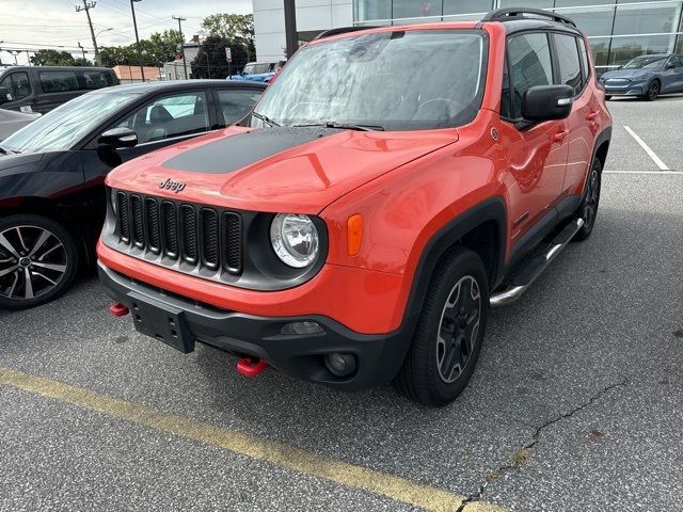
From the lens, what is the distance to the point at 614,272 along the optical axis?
4.25m

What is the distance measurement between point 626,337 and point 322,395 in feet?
6.31

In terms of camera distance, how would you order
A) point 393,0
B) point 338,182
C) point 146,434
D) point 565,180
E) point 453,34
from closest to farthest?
point 338,182 < point 146,434 < point 453,34 < point 565,180 < point 393,0

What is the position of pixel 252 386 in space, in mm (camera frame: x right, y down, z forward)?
(-483, 709, 2857)

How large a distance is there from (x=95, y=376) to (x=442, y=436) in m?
1.98

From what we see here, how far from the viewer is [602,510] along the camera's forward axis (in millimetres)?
1995

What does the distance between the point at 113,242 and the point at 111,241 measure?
30 mm

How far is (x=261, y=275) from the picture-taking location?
203 centimetres

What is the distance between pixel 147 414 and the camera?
2676 millimetres

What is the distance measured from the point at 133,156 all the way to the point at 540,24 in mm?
3299

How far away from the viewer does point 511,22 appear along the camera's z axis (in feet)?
10.5

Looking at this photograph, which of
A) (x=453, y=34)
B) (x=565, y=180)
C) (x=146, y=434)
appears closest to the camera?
(x=146, y=434)

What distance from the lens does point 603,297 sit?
3.82 m

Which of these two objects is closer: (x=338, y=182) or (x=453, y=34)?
(x=338, y=182)

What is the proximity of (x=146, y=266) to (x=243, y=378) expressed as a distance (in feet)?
3.01

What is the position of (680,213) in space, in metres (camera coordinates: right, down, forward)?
(3.65, -0.45, 5.68)

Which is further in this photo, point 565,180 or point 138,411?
point 565,180

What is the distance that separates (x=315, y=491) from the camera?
7.09 ft

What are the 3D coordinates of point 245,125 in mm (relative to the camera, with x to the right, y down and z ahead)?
(-618, -846, 3410)

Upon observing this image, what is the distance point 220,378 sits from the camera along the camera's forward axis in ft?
9.70

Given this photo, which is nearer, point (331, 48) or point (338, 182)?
point (338, 182)

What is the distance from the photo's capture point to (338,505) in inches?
82.1

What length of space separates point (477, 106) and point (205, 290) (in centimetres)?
165
